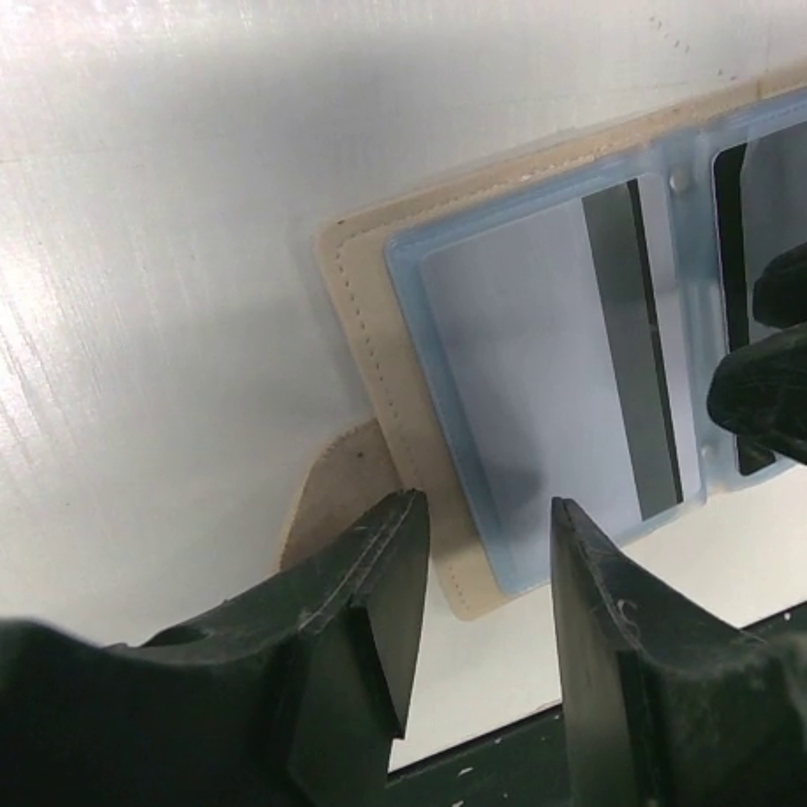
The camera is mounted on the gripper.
Please report the left/right offset of the silver-grey credit card located at column 527, row 362 from the gripper. Use cm. Reply in plain English.

Relative to the jaws, the side-to-side position of the silver-grey credit card located at column 527, row 362 is 0.9cm to the right.

How much further along its pointing direction must the tool tip go to reach the level of the silver-grey credit card located at column 527, row 362 (cm)? Reply in plain English.

The forward offset of the silver-grey credit card located at column 527, row 362 from the gripper's fingertips along the gripper's axis is 2.5cm.

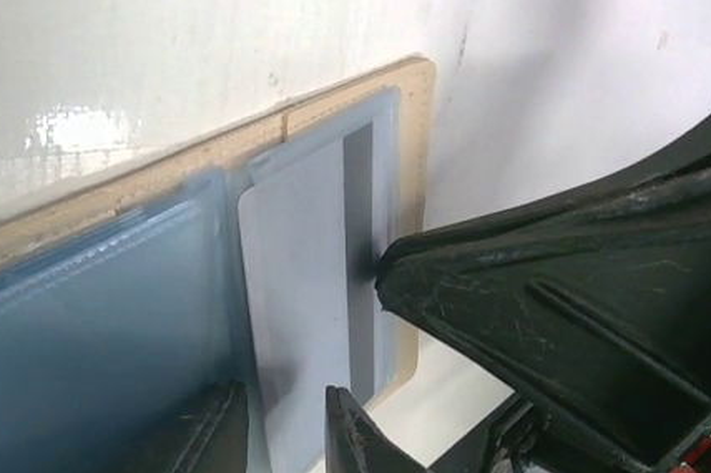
Please report the left/right offset of the pale grey card located at column 296, row 281 from the gripper. Use cm. Reply in plain English.

Relative to the jaws, the side-to-side position of the pale grey card located at column 296, row 281 is 0.3cm to the right.

How much further along its pointing direction must the tool tip go to reach the level of the pale grey card located at column 296, row 281 (cm)? Reply in plain English.

The forward offset of the pale grey card located at column 296, row 281 from the gripper's fingertips along the gripper's axis is 2.4cm.

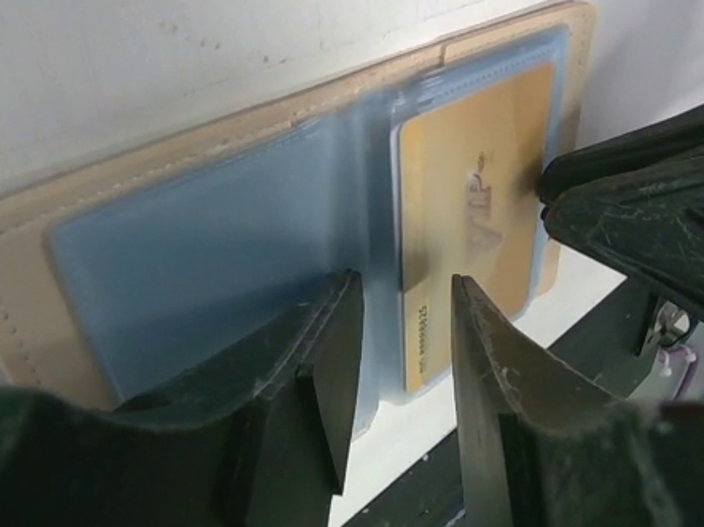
Please report the left/right offset of the gold-orange card located at column 475, row 225 from the gripper. Use cm. Reply in plain English.

Relative to the jaws, the side-to-side position of the gold-orange card located at column 475, row 225 is 1.9cm to the right.

How much further along its pointing direction must the tool tip go to reach the level of the gold-orange card located at column 475, row 225 (cm)? Reply in plain English.

The forward offset of the gold-orange card located at column 475, row 225 from the gripper's fingertips along the gripper's axis is 2.4cm.

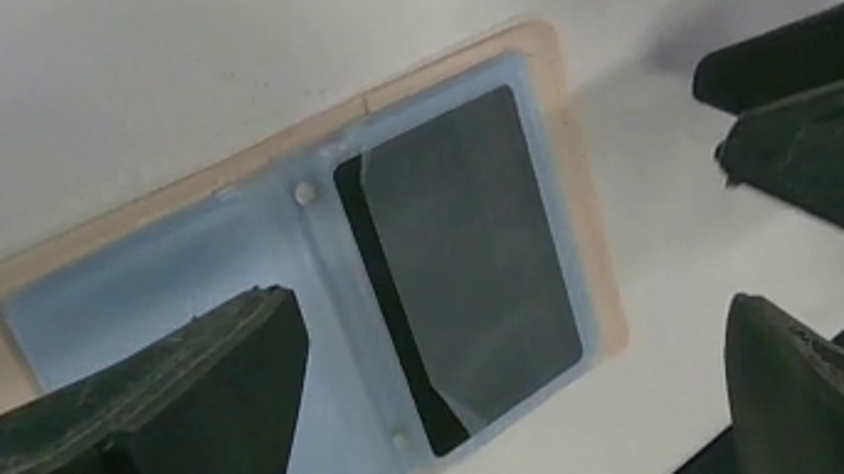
Please report the left/right offset of the dark card located at column 460, row 253 from the gripper. Use cm. Reply in plain English.

Relative to the jaws, the side-to-side position of the dark card located at column 460, row 253 is 1.7cm to the left.

How much further along its pointing direction must the tool tip go to reach the level of the dark card located at column 460, row 253 (cm)? Reply in plain English.

The forward offset of the dark card located at column 460, row 253 from the gripper's fingertips along the gripper's axis is 6.6cm.

